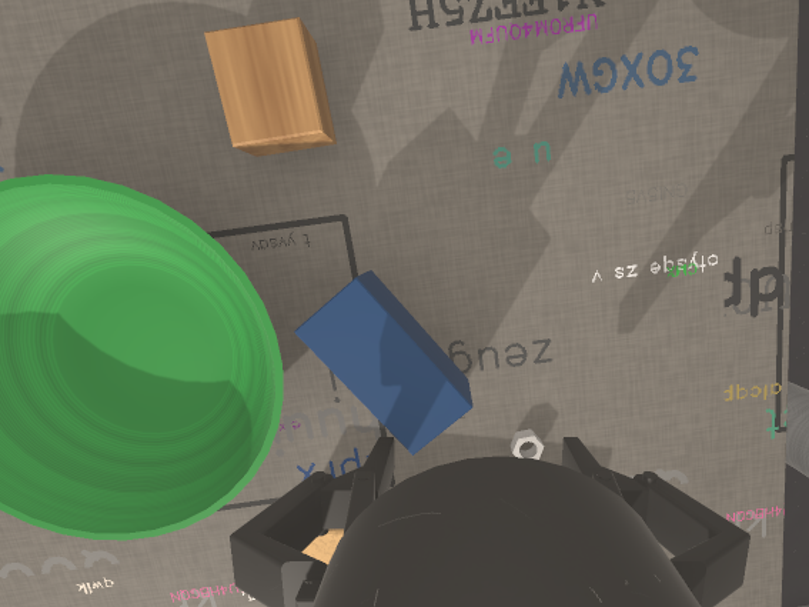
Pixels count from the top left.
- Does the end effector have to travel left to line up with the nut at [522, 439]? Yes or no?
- no
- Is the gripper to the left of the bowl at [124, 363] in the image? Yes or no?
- no
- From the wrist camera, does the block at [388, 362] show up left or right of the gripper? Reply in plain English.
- The side of the gripper that the block at [388, 362] is on is the left.
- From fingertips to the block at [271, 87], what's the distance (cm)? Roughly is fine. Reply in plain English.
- From the end effector fingertips to the block at [271, 87] it is 16 centimetres.
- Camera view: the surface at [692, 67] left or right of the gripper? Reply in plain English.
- To grasp the surface at [692, 67], the jaws have to slide right.
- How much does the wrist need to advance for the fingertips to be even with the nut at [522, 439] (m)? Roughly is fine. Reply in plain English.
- In the pointing direction, the distance still to close between the jaws and the nut at [522, 439] is 0.02 metres.
